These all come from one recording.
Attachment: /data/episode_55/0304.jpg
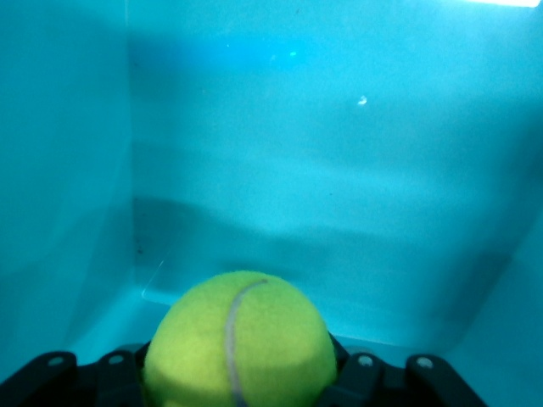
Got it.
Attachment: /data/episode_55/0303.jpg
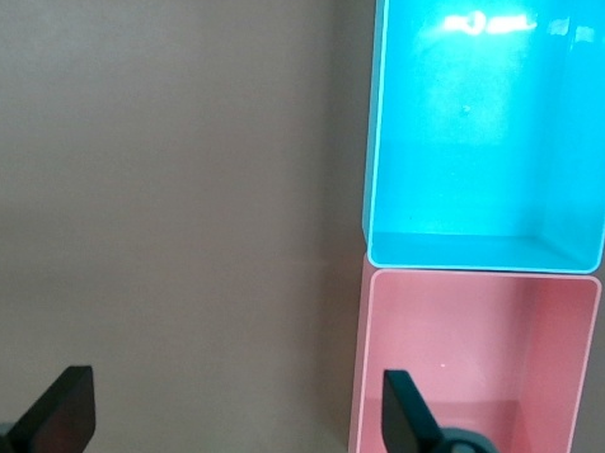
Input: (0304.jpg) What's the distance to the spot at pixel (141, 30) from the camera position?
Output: 15.0 centimeters.
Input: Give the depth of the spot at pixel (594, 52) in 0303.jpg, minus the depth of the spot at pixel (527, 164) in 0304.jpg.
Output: 35.6 centimeters.
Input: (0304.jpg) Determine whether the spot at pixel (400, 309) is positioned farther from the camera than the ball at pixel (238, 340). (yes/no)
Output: Yes.
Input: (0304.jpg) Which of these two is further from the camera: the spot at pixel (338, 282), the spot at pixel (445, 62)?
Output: The spot at pixel (338, 282).
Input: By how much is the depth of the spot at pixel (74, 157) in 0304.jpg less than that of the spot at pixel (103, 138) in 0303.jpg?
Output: 43.5 centimeters.
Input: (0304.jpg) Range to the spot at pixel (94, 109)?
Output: 13.7 centimeters.
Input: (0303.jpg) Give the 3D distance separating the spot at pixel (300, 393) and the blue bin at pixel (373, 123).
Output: 36.8 centimeters.
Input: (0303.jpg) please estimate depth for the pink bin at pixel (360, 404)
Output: 58.1 centimeters.
